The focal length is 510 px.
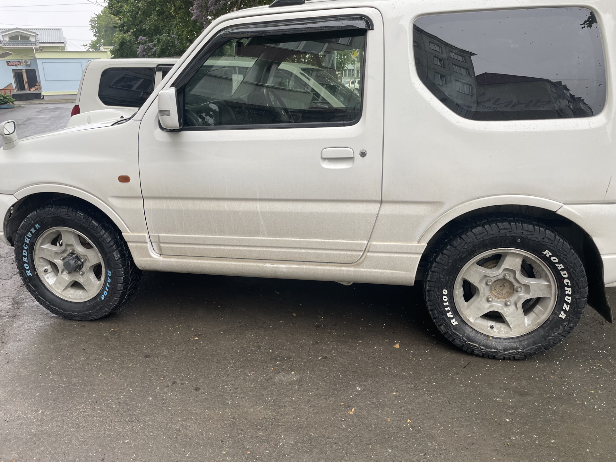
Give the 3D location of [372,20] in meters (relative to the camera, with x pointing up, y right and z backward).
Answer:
(1.18, 0.36, -2.86)

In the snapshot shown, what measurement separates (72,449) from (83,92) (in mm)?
6265

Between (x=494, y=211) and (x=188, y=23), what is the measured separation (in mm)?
7708

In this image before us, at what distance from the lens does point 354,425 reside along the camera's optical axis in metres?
2.61

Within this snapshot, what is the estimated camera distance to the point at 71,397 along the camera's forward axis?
9.46ft

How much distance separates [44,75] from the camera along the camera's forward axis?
4722 cm

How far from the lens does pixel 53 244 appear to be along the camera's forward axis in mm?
3812

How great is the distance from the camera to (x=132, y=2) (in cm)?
1483

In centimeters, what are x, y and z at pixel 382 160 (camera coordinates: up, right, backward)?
(40, 43, -293)

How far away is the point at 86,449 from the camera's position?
2.47m

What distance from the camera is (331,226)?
10.3 feet

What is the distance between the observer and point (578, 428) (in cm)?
257

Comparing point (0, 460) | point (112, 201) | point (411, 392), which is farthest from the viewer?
point (112, 201)

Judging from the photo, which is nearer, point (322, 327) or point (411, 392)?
point (411, 392)

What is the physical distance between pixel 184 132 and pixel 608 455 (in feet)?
9.36

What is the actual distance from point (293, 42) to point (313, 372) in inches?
78.0

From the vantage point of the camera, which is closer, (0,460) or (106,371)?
(0,460)

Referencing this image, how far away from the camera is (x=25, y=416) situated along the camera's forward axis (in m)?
2.73

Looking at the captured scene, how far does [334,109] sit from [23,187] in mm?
2251

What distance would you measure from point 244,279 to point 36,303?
5.59 ft

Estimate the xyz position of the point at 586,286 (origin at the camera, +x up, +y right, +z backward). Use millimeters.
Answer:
(-329, 1650, -3027)

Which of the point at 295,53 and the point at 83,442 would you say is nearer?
the point at 83,442

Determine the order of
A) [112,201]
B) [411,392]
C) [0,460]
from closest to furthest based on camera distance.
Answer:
[0,460], [411,392], [112,201]
